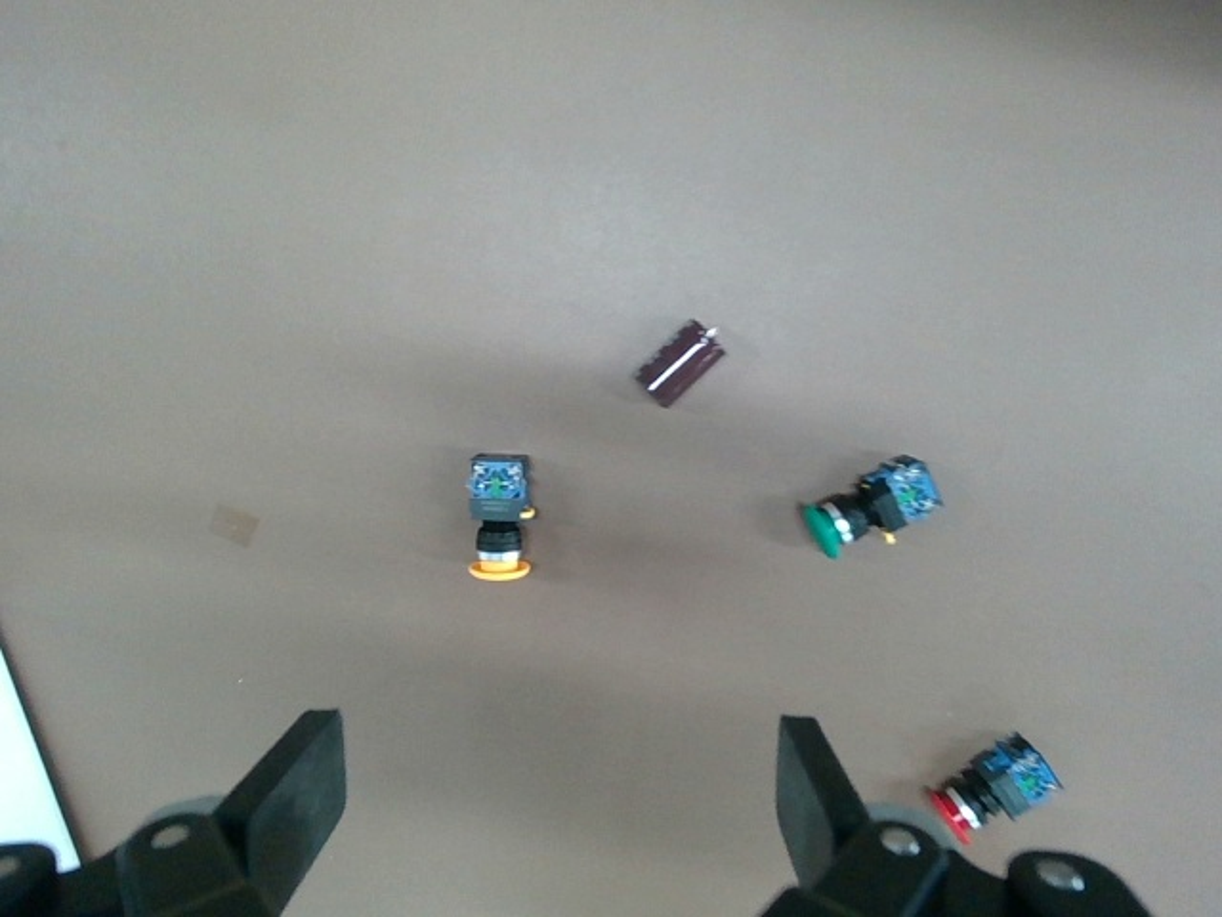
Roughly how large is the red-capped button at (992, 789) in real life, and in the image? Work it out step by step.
Physical span ≈ 7.8 cm
Opposite edges: (945, 821), (1042, 757)
Span in pixels = √((1042 − 945)² + (821 − 757)²) = 116 px
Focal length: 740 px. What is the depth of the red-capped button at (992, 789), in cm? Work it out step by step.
Distance = focal length × physical span / span in pixels = 740 × 7.8 / 116 = 49.8 cm
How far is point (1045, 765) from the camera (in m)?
0.490
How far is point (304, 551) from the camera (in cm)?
50.4
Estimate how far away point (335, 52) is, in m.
0.442
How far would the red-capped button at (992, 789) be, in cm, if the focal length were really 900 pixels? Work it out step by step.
Distance = focal length × physical span / span in pixels = 900 × 7.8 / 116 = 60.5 cm
